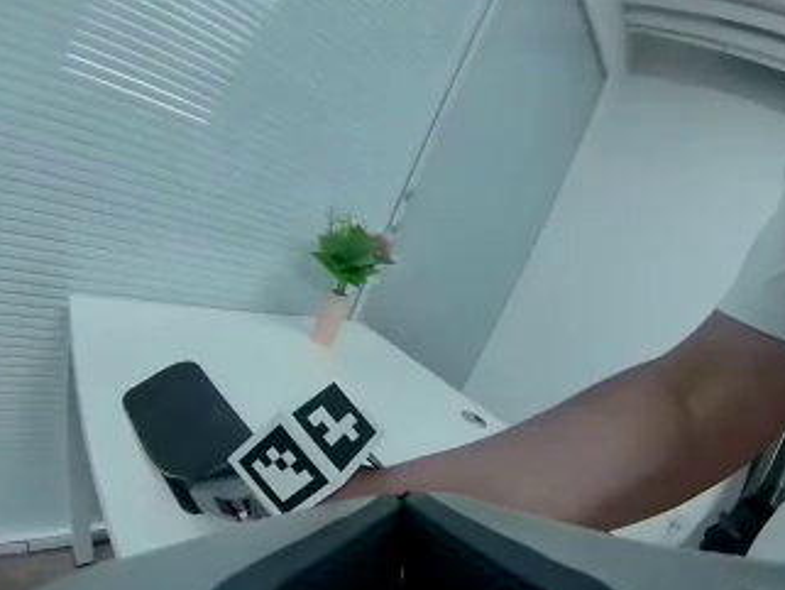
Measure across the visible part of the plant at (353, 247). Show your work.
Physical size ≈ 14.5 cm
Edge pixels: (323, 267), (376, 233)
Size in pixels = √((376 − 323)² + (267 − 233)²) = 63 px
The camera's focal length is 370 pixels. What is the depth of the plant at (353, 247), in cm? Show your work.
Distance from the camera = focal length × physical size ÷ size in pixels = 370 × 14.5 ÷ 63 = 85.2 cm
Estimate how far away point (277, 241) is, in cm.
88.0
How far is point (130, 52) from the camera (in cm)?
48.5
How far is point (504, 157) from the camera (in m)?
1.43
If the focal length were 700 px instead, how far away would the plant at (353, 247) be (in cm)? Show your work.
Distance from the camera = focal length × physical size ÷ size in pixels = 700 × 14.5 ÷ 63 = 161.1 cm
